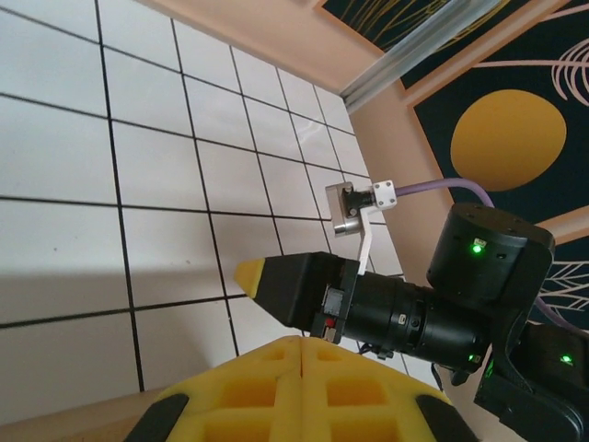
Tell me the distance from the camera to the surface at x=305, y=426. Write numbers in words.

Six centimetres

Tell me the distance from the camera to the surface at x=250, y=226. Write numbers in words.

Forty-five centimetres

Tell me the distance from the camera to the surface at x=103, y=333. Write numbers in words.

Thirty centimetres

Tell me the distance from the camera to the surface at x=176, y=208. Write numbers in words.

Thirty-nine centimetres

Tell me the distance from the camera to the surface at x=17, y=416. Write numbers in words.

Twenty-four centimetres

Tell me the distance from the camera to the surface at x=343, y=58. Write numbers in words.

Seventy-four centimetres

